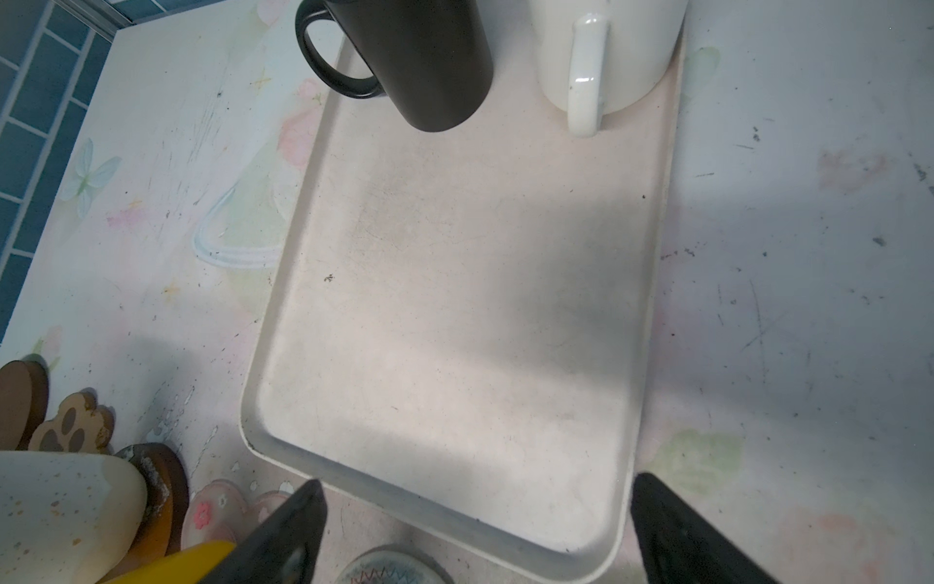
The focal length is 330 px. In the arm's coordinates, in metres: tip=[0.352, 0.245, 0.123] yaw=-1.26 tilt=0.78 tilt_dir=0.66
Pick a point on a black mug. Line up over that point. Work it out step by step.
Black mug: pixel (420, 41)
Spot straight below the gripper: (531, 445)
Offset right in the picture ~ -0.040 m
Offset up in the picture ~ 0.208 m
Picture right, in the arm's axes = (cos(yaw), sin(yaw)) = (cos(-1.26), sin(-1.26)) = (0.306, -0.952)
Picture up, in the arm's axes = (-sin(yaw), cos(yaw)) = (0.952, 0.306)
Move = offset right * picture right + offset up * picture up = -0.040 * (0.306, -0.952) + 0.208 * (0.952, 0.306) = (0.186, 0.102) m
Goal = tip + move = (0.352, 0.245) + (0.186, 0.102) = (0.538, 0.347) m
Length of the move = sqrt(0.186**2 + 0.102**2) = 0.212 m
Lined up to begin with (within 0.02 m)? 0.212 >= 0.02, so no
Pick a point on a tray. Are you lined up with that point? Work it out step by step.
Tray: pixel (445, 382)
Spot straight below the gripper: (531, 445)
Offset right in the picture ~ -0.053 m
Offset up in the picture ~ 0.035 m
Picture right, in the arm's axes = (cos(yaw), sin(yaw)) = (cos(-1.26), sin(-1.26)) = (0.306, -0.952)
Picture up, in the arm's axes = (-sin(yaw), cos(yaw)) = (0.952, 0.306)
Move = offset right * picture right + offset up * picture up = -0.053 * (0.306, -0.952) + 0.035 * (0.952, 0.306) = (0.017, 0.061) m
Goal = tip + move = (0.352, 0.245) + (0.017, 0.061) = (0.369, 0.306) m
Length of the move = sqrt(0.017**2 + 0.061**2) = 0.063 m
Lined up (within 0.02 m)? 0.063 >= 0.02, so no
